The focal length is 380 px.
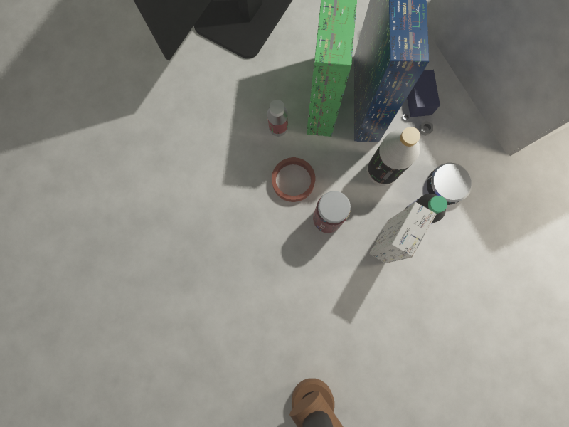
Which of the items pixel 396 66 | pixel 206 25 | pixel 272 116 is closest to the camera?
pixel 396 66

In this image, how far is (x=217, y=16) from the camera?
2.950 ft

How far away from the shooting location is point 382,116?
719 millimetres

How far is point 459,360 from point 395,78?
0.556 metres

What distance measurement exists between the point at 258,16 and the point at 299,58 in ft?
0.455

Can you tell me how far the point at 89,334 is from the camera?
780 mm

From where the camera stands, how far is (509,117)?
2.558 ft

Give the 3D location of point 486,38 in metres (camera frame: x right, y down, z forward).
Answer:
(0.390, -0.339, 0.740)

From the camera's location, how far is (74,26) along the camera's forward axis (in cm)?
91.0

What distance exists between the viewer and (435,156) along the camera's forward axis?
33.02 inches

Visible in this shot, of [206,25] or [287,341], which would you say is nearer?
[287,341]

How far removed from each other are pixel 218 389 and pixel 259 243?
0.299 meters

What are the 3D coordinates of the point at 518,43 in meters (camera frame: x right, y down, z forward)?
(0.414, -0.300, 0.677)

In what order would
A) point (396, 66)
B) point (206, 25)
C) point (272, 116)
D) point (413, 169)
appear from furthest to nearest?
point (206, 25), point (413, 169), point (272, 116), point (396, 66)

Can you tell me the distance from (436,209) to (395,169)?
10.3cm

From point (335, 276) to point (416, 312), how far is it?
17.8 centimetres

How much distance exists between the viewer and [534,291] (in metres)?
0.783

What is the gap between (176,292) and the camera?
0.793m

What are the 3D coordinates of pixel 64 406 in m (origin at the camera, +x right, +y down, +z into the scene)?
(-0.434, 0.381, 0.755)

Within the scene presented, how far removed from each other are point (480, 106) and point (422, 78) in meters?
0.149

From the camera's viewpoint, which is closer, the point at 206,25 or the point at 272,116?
the point at 272,116

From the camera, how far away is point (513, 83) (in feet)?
2.390

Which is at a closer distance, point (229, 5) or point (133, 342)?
point (133, 342)
